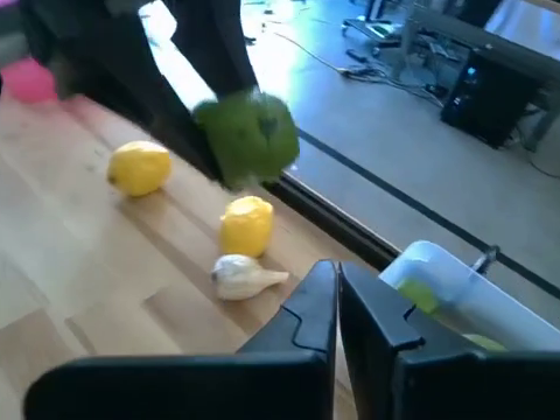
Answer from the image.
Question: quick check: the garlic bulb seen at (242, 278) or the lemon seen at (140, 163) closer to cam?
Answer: garlic bulb

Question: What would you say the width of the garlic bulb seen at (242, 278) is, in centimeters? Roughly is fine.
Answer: 3

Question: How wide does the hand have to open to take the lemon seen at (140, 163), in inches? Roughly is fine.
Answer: 2

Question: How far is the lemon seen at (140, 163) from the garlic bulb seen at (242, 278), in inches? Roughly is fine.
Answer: 6

